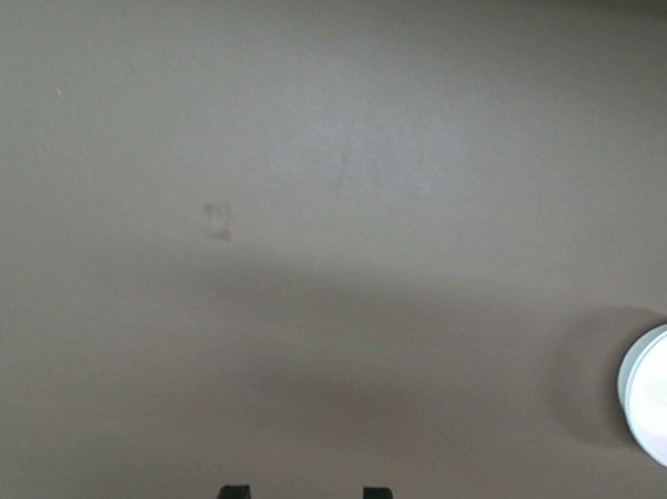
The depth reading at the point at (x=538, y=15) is 488 mm.
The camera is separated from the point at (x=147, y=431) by 526 mm.
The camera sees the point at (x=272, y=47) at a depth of 500 mm.
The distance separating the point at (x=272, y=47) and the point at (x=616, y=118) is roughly 275 mm.
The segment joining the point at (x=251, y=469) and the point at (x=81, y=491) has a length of 150 mm.
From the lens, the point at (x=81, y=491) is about 532 mm away.
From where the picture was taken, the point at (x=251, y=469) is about 523 mm away.
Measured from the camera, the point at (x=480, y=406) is 511 mm away.
